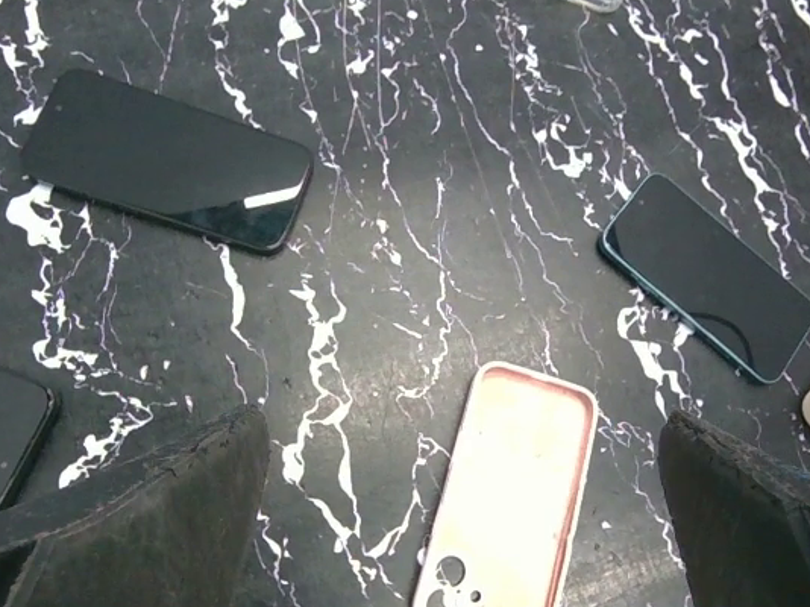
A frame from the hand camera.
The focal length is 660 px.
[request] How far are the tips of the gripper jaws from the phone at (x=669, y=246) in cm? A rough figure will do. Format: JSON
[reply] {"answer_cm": 32}
